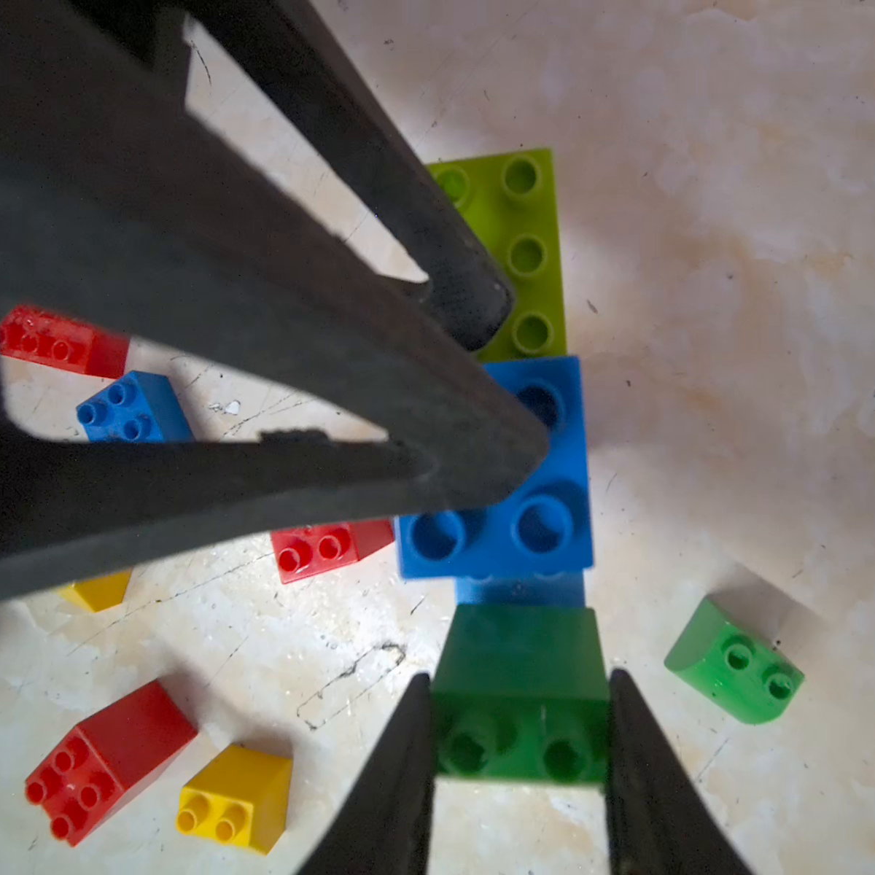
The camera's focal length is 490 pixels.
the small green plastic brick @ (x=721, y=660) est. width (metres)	0.028
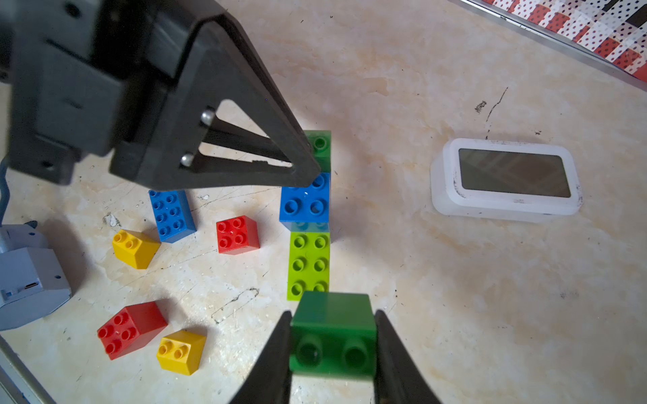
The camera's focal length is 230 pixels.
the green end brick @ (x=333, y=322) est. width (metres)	0.031
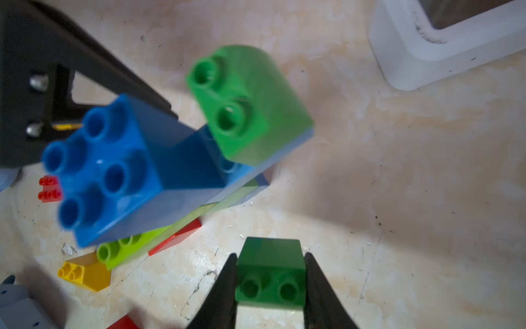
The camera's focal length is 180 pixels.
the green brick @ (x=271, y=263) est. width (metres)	0.030
